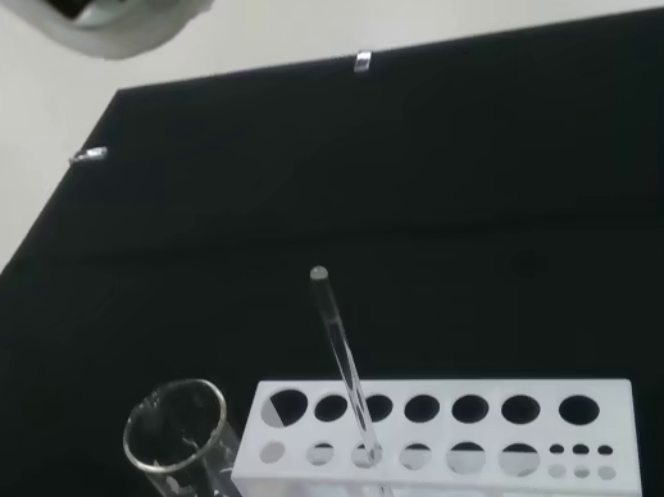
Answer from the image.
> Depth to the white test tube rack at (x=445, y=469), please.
16.8 inches, roughly.
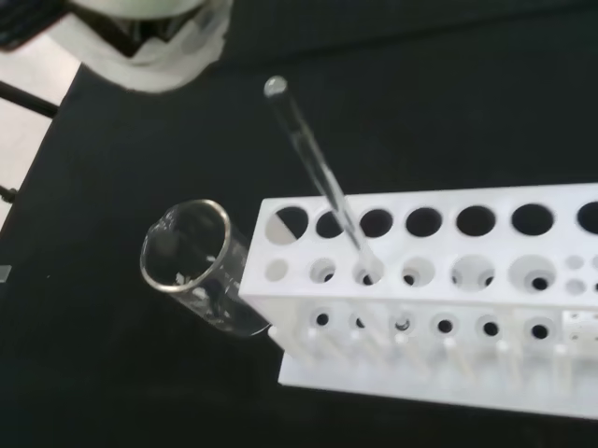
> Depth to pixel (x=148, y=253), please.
15.2 inches, roughly.
